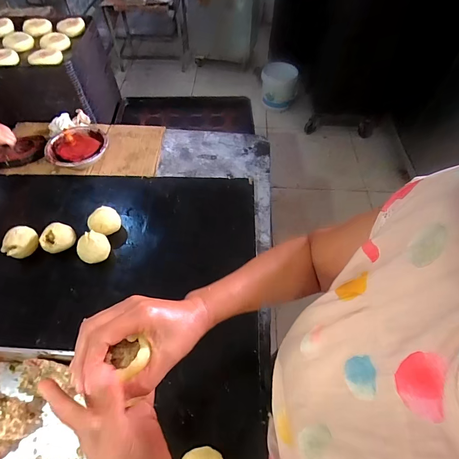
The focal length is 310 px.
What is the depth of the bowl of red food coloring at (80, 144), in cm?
98.5
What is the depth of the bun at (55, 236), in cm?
76.2
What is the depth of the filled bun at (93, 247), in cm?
75.1
